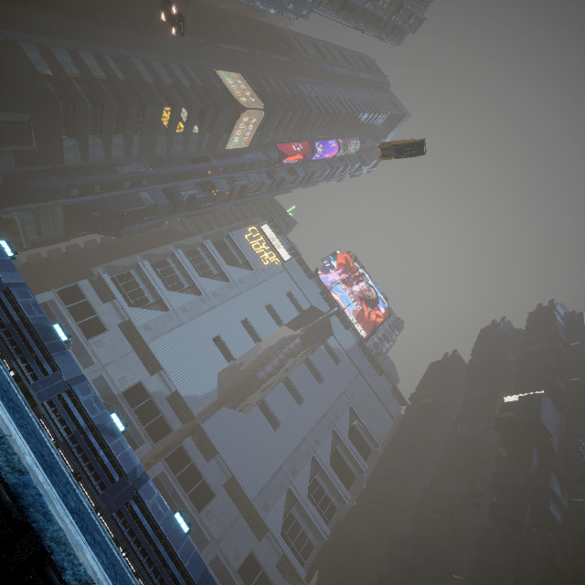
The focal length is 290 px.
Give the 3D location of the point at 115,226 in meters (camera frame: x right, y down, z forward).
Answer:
(-26.53, -9.94, 43.88)

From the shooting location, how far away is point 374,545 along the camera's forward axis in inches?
1778

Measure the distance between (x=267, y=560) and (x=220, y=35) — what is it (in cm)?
7764

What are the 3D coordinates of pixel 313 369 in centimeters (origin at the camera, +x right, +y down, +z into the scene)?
(379, 1425, 5397)

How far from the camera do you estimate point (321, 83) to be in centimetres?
6962

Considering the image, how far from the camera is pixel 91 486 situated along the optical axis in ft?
43.0

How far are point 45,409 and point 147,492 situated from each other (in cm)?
637

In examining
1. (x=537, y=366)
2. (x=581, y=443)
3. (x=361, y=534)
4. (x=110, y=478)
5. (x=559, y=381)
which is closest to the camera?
(x=110, y=478)

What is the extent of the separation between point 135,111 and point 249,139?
23616mm

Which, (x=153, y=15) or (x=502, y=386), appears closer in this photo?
(x=153, y=15)

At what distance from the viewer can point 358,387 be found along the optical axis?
57500 millimetres

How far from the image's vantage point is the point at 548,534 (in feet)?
101

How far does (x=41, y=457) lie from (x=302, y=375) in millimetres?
50401

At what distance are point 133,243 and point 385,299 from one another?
59.7 meters

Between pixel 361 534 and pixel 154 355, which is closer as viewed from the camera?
pixel 154 355

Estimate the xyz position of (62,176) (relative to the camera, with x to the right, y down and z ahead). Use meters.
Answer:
(-29.08, -14.63, 37.00)

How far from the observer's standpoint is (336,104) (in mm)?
69812

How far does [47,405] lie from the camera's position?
44.7 feet

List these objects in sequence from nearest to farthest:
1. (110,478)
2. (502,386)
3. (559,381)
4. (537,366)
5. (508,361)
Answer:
(110,478), (559,381), (537,366), (502,386), (508,361)

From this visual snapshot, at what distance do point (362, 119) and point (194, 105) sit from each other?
5374cm

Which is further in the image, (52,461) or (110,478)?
(110,478)

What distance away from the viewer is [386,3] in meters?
46.3

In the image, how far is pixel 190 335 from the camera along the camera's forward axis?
44719 millimetres
